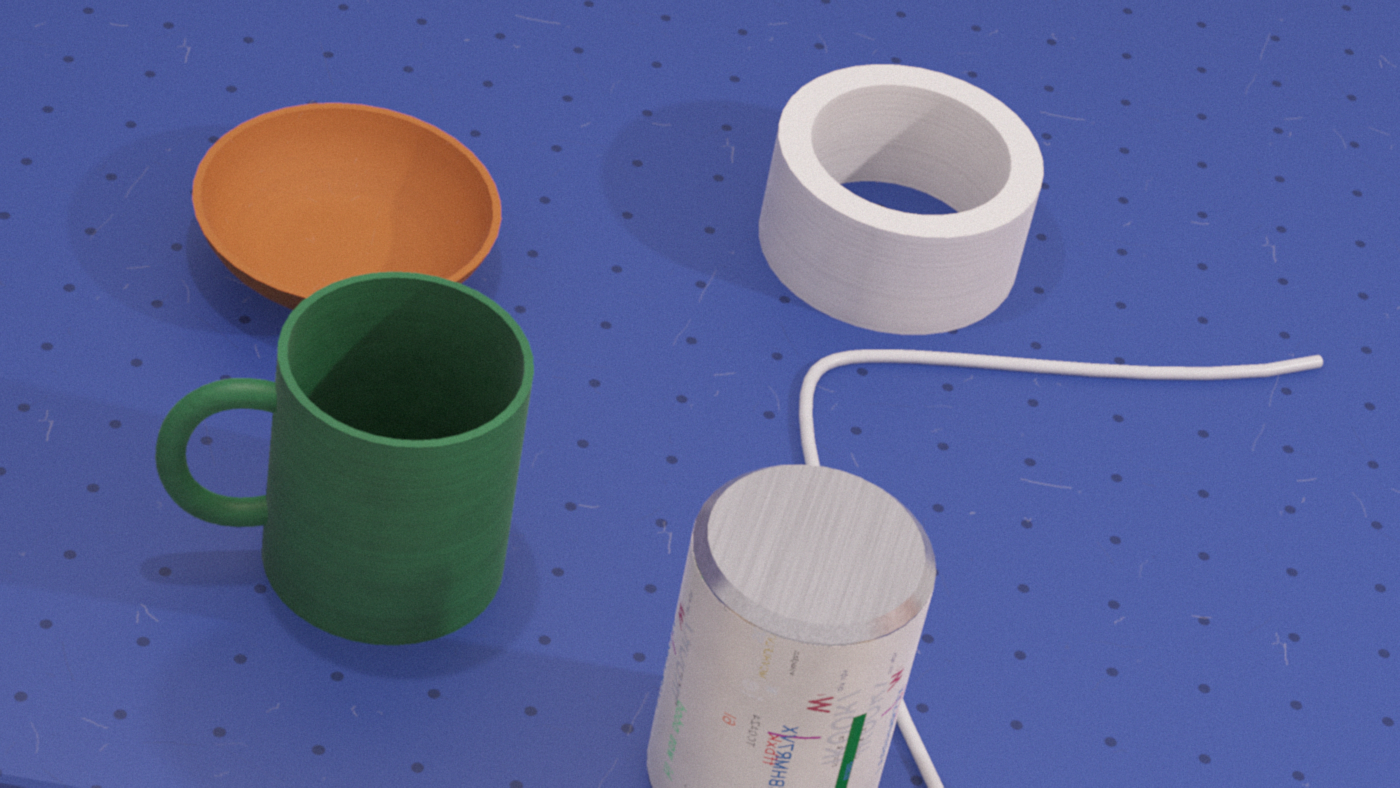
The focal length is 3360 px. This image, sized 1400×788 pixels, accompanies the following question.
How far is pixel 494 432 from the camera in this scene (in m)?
1.050

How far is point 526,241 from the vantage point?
49.37 inches

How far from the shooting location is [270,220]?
123.5cm

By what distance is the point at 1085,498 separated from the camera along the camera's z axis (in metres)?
1.197

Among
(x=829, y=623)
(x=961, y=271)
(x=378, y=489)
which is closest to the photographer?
(x=829, y=623)

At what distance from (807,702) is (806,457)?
0.656 ft

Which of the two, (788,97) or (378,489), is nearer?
(378,489)

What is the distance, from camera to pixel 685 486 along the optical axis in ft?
3.846

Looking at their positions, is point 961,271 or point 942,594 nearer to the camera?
point 942,594

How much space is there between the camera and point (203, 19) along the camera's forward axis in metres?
1.322

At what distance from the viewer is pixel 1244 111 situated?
137.8 cm

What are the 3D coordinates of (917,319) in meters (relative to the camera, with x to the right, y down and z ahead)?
(0.080, -0.028, 1.243)

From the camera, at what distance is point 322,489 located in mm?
1058

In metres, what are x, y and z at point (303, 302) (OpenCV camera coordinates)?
(-0.127, -0.029, 1.077)

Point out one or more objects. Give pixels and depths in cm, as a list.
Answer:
- mug [363,496]: 105.2 cm

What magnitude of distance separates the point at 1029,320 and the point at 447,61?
25.4cm

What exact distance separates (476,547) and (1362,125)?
1.584ft

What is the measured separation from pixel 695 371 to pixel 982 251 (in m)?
0.114
